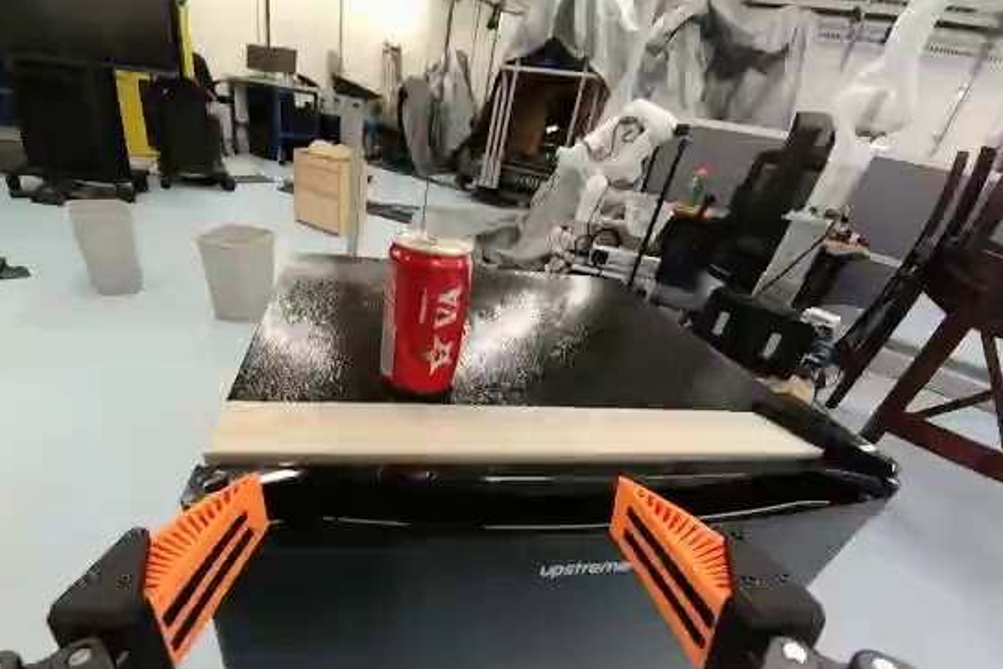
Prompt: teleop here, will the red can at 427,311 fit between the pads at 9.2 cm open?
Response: Yes.

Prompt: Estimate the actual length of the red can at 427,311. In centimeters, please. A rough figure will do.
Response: I'd say 11 cm.

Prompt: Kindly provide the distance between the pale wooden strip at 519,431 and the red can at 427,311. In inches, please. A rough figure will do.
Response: The distance is about 4 in.

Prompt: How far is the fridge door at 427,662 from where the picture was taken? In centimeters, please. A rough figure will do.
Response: The fridge door at 427,662 sits about 32 cm away.

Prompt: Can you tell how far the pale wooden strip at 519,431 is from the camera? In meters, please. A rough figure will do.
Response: Its depth is about 0.30 m.

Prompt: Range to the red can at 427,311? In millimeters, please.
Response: Looks like 302 mm.

